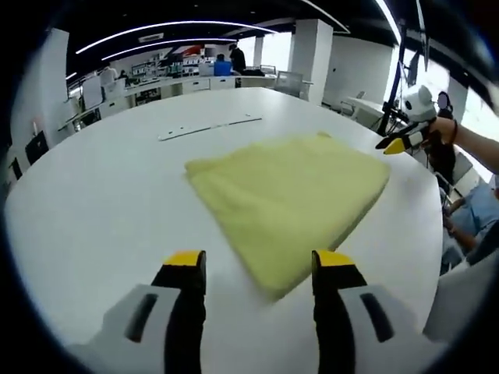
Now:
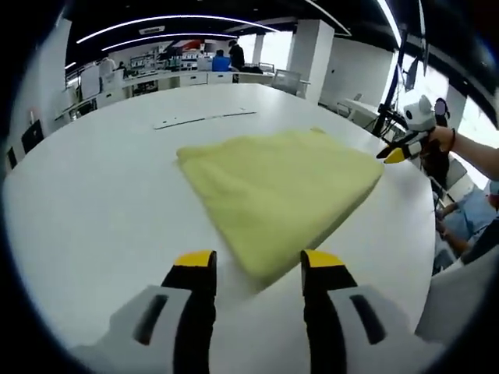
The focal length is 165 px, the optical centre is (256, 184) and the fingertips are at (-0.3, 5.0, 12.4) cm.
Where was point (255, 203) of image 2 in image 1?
[265, 215]
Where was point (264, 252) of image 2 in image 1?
[277, 265]
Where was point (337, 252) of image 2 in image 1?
[347, 253]
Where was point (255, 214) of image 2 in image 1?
[267, 228]
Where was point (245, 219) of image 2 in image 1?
[257, 232]
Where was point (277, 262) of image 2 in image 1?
[290, 274]
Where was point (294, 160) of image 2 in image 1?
[302, 168]
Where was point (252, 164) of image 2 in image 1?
[261, 174]
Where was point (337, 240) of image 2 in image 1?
[349, 247]
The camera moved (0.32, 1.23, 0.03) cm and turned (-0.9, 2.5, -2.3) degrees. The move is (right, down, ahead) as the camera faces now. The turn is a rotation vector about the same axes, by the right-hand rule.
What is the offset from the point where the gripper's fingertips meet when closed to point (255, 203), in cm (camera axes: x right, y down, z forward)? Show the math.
Same point in image 1: (265, 215)
Lens distortion: small
Without the rotation = (265, 215) rotated by (0.9, -2.5, 2.3) degrees = (257, 212)
Disparity in y = 212 - 203 = 9 px, too small to triangulate
Depth by eye ≈ 18.8 cm
Right of the camera ≈ -0.2 cm
Down from the camera ≈ 2.3 cm
Offset = (right, down, depth) - fingertips = (-0.2, 2.3, 18.8) - (-0.3, 5.0, 12.4) = (0.1, -2.7, 6.4) cm
Between the fingers? no
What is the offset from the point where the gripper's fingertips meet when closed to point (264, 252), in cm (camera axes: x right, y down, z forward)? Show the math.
Same point in image 1: (277, 265)
Lens distortion: too large to triangulate
Depth by eye ≈ 14.5 cm
Right of the camera ≈ 0.7 cm
Down from the camera ≈ 6.4 cm
Offset = (right, down, depth) - fingertips = (0.7, 6.4, 14.5) - (-0.3, 5.0, 12.4) = (1.0, 1.4, 2.1) cm
Between the fingers? no
